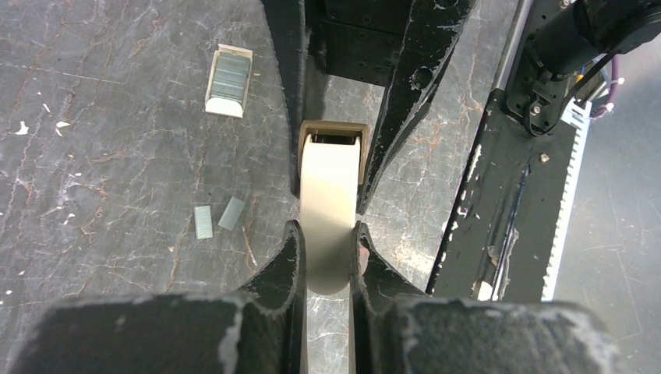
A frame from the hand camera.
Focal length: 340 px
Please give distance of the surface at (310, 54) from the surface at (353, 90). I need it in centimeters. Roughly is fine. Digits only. 19
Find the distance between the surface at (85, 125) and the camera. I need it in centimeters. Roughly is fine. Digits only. 26
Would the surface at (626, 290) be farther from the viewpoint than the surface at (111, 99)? yes
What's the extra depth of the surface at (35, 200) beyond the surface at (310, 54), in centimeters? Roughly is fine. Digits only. 9
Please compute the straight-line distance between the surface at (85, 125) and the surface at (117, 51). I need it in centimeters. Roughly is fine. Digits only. 7
